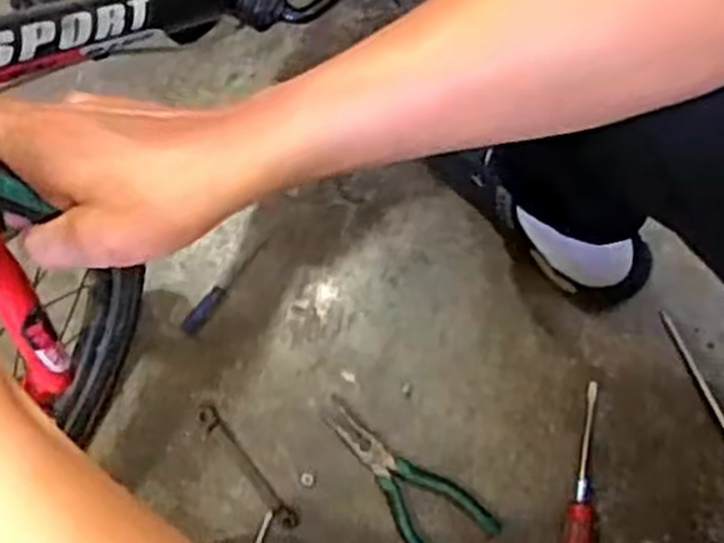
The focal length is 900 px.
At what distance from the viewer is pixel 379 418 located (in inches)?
34.32

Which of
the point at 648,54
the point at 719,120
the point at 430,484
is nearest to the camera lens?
the point at 648,54

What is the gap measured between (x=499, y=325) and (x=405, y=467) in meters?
0.164

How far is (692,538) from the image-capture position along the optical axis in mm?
825

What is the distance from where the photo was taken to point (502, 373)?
34.18 inches

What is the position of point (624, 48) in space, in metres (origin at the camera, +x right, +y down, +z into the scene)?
(0.103, -0.087, 0.358)

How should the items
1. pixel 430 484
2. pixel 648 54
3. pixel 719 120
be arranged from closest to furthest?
pixel 648 54 < pixel 719 120 < pixel 430 484

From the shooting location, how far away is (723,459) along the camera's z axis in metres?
0.851

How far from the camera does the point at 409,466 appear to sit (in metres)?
0.847

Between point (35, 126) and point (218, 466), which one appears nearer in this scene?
point (35, 126)

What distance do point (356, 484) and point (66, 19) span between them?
492 millimetres

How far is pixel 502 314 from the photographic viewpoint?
0.886m

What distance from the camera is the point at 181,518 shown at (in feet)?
2.941

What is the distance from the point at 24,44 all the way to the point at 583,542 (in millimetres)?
614

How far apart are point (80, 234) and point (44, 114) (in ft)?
0.191

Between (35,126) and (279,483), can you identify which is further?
(279,483)

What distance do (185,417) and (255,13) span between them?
0.397m

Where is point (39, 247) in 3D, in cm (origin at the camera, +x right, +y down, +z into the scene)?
(-14.3, -1.1, 39.8)

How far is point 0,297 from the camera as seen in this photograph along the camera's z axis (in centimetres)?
55.6

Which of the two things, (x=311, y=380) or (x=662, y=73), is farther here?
(x=311, y=380)

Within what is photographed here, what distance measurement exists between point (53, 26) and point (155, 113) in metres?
0.186

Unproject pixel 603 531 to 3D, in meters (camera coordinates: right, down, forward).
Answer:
(0.221, 0.237, 0.832)

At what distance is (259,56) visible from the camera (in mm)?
977
